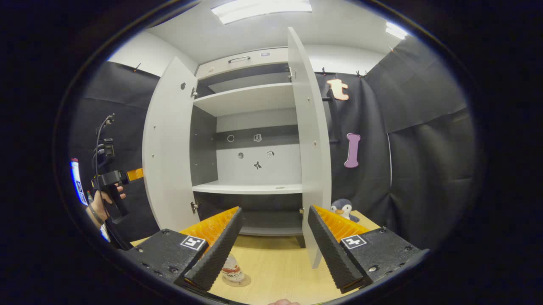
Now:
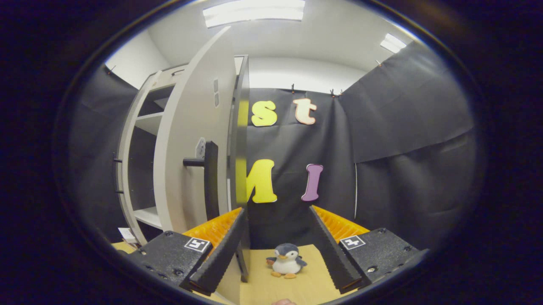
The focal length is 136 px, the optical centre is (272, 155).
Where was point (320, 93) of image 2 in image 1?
[348, 74]
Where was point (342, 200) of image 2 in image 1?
[379, 166]
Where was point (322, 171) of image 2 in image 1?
[359, 140]
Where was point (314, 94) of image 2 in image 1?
[343, 75]
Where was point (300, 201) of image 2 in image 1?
[343, 167]
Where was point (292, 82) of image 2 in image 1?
[322, 66]
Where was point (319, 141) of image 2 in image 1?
[355, 114]
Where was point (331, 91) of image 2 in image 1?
[357, 72]
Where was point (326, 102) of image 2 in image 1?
[355, 82]
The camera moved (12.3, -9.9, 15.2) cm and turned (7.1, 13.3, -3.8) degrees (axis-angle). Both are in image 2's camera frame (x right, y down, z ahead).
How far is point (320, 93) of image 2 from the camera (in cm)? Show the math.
Match in image 1: (348, 74)
Lens distortion: too large to triangulate
Depth by eye ≈ 103.8 cm
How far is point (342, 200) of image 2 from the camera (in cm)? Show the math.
Match in image 1: (379, 166)
Lens distortion: too large to triangulate
Depth by eye ≈ 85.7 cm
